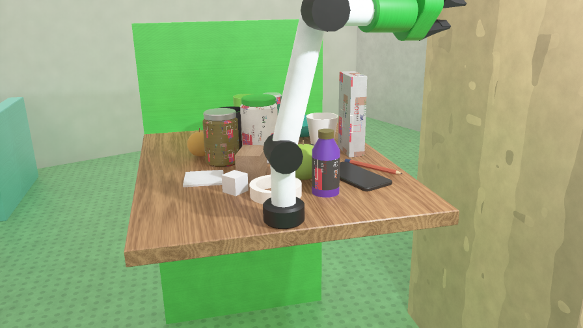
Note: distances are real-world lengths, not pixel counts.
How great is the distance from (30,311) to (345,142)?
1462 mm

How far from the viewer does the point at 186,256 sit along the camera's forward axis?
77.9cm

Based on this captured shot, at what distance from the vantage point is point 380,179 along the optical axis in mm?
1001

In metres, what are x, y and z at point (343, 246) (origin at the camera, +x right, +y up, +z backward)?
(0.248, -0.394, -2.331)

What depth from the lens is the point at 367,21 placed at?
70.0 centimetres

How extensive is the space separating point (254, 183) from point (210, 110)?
0.835 feet

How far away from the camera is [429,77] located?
5.022 ft

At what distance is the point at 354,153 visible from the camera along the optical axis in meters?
1.169

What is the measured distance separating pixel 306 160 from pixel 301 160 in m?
0.206

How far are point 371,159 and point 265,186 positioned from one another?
29.7 centimetres

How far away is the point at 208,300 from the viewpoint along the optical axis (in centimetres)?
180.8

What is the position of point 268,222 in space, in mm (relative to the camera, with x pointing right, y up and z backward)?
(-38, -98, -817)

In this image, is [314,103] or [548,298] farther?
[314,103]

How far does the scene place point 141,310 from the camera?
1877mm

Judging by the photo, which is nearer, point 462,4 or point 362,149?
point 462,4

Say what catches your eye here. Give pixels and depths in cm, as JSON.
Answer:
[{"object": "phone", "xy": [362, 177], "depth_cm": 101.3}, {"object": "box", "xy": [352, 112], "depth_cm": 113.5}, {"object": "block", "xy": [235, 183], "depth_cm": 94.3}, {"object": "cup", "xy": [321, 123], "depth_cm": 121.8}]

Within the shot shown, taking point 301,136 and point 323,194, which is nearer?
point 323,194

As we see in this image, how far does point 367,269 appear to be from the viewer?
213.9 centimetres
